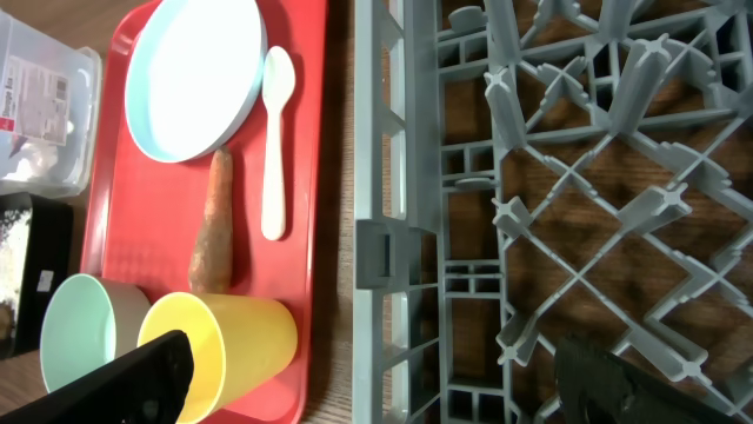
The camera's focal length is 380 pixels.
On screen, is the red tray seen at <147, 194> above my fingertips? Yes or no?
Yes.
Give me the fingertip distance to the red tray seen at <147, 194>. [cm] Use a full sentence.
Distance from the claw tips to the red tray seen at <147, 194> is estimated at 37.7 cm.
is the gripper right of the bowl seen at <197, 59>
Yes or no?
Yes.
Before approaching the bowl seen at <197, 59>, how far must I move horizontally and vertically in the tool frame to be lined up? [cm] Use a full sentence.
To line the gripper up with the bowl seen at <197, 59> in its own frame, it should move 17.6 cm left and 5.2 cm up.
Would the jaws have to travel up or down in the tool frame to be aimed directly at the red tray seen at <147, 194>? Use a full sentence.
In the tool frame, pointing straight at the red tray seen at <147, 194> requires the gripper to move down.
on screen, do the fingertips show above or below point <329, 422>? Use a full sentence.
In the shot, the fingertips are above point <329, 422>.
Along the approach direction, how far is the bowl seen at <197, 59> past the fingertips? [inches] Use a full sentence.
Along where the gripper points, the separation between its tips and the bowl seen at <197, 59> is 13.0 in.
